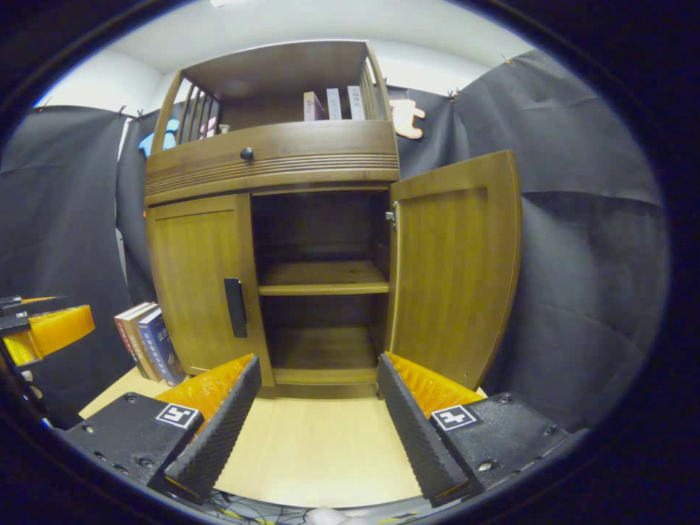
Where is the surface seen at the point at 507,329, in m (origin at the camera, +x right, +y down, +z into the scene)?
(0.683, 0.308, 0.787)

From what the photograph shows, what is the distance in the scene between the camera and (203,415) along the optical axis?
0.07m

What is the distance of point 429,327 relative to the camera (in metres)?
0.32

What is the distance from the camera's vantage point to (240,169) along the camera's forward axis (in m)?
0.38

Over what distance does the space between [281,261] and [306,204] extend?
0.23 meters

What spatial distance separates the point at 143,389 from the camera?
15.90 inches

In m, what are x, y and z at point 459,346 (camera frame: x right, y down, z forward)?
(0.135, 0.113, 0.244)

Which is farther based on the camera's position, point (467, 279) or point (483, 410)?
point (467, 279)

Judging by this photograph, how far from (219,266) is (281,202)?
40.3 cm

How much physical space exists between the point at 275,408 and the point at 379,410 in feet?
0.91

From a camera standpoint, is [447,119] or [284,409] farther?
[447,119]

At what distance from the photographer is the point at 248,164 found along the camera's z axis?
37.6 centimetres

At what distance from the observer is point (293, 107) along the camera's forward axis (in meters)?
0.69

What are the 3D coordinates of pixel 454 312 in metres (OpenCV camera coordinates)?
(0.130, 0.068, 0.261)

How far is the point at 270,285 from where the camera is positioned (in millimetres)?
472

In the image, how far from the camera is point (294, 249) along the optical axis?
0.79 meters

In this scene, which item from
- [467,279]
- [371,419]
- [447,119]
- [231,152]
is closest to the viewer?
[467,279]

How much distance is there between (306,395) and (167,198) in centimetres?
67.1

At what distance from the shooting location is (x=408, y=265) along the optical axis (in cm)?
39.4

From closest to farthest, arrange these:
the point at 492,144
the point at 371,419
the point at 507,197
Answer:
1. the point at 507,197
2. the point at 371,419
3. the point at 492,144

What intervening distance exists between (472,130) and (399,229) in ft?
3.21

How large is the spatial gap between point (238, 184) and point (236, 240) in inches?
4.84

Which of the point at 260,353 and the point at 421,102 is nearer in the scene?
the point at 260,353
